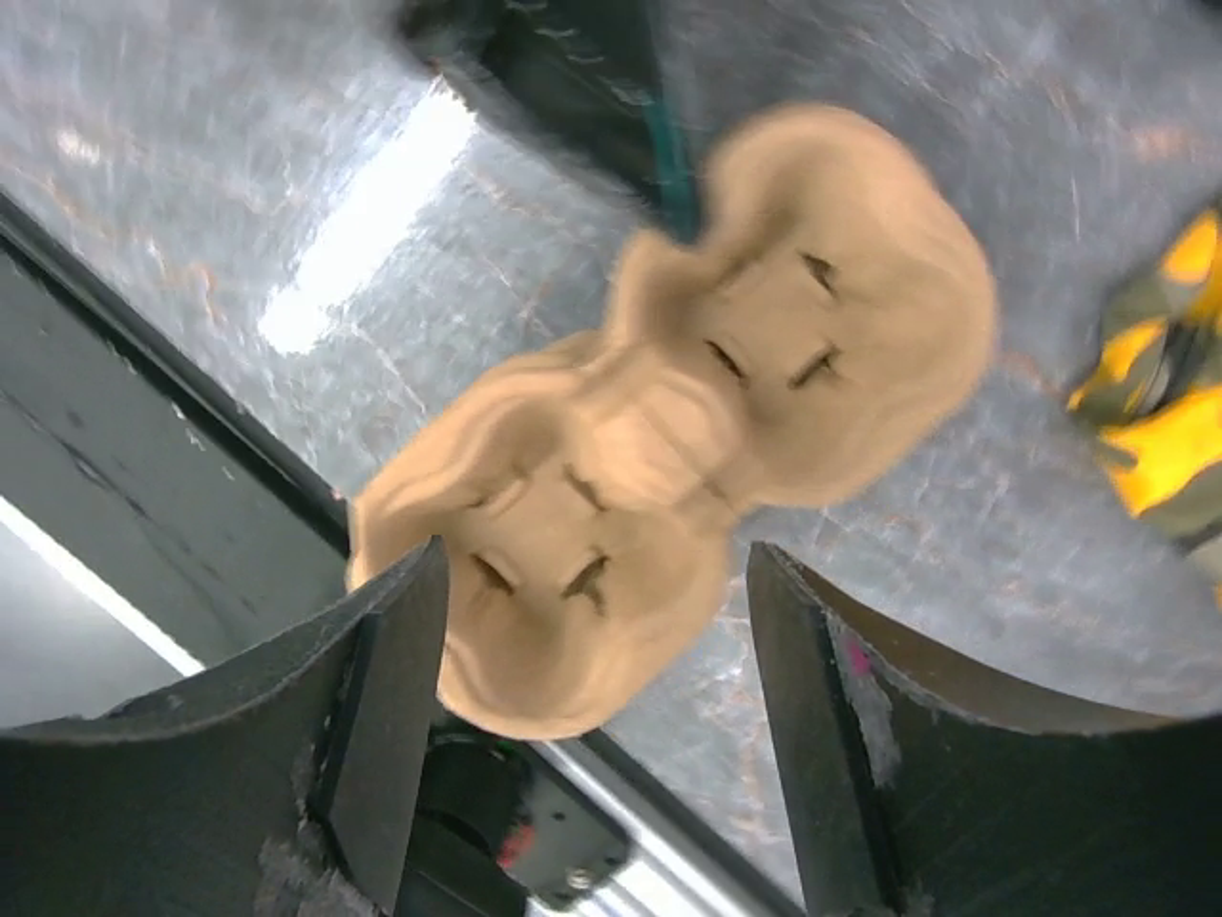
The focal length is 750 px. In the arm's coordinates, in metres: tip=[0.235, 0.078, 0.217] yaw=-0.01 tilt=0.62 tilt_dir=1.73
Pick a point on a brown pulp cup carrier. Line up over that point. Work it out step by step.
Brown pulp cup carrier: pixel (770, 362)
Where the gripper would land: (631, 462)
Gap right in the picture ≈ 0.045 m
Gap up in the picture ≈ 0.025 m
Picture right, in the arm's axes = (cos(yaw), sin(yaw)) = (cos(-0.01), sin(-0.01)) = (1.000, -0.010)
Picture up, in the arm's axes = (-sin(yaw), cos(yaw)) = (0.010, 1.000)
Move = gap right * picture right + gap up * picture up = 0.045 * (1.000, -0.010) + 0.025 * (0.010, 1.000) = (0.045, 0.025) m
Goal = tip + move = (0.235, 0.078) + (0.045, 0.025) = (0.280, 0.103) m
Distance to move = sqrt(0.045^2 + 0.025^2) = 0.051 m
Lined up to begin with (within 0.02 m)? 0.051 >= 0.02, so no
